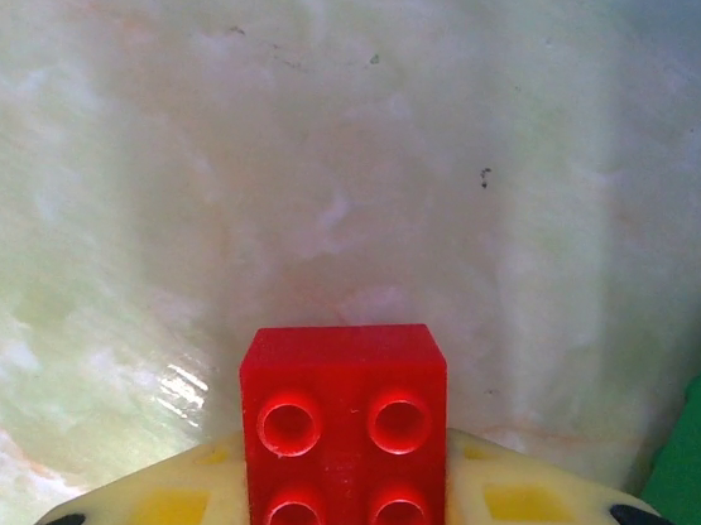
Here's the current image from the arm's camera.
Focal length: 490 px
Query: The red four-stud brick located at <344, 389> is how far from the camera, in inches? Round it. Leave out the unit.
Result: 3
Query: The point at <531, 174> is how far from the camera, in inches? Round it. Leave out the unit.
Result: 4
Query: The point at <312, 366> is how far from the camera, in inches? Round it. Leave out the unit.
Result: 3
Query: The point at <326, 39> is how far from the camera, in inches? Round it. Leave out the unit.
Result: 3
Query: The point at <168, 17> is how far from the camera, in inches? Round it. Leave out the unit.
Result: 3
